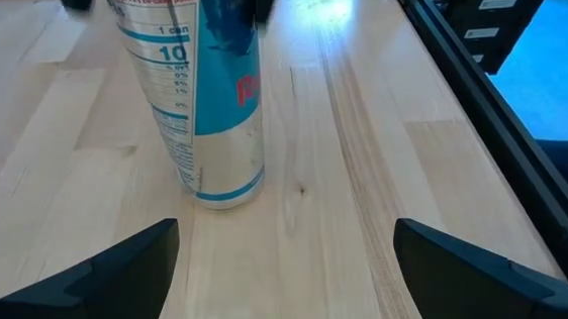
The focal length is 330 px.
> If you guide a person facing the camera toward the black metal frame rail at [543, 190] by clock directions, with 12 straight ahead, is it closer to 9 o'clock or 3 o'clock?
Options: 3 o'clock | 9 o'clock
9 o'clock
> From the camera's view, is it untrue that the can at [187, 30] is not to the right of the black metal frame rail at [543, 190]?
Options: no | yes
no
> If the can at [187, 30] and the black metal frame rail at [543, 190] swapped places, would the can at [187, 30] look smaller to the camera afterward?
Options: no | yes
yes
